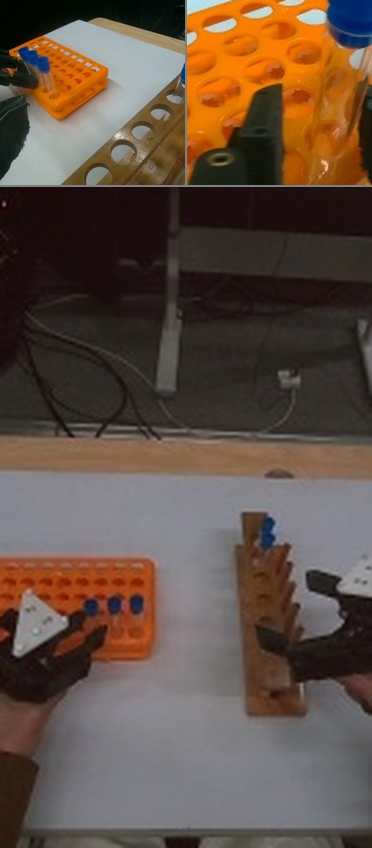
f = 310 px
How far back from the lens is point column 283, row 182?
Roughly 103 mm
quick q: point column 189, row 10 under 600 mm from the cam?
Yes
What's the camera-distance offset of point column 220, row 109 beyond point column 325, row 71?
Roughly 46 mm
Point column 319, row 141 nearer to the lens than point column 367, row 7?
No
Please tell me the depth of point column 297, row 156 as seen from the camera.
Roughly 108 mm
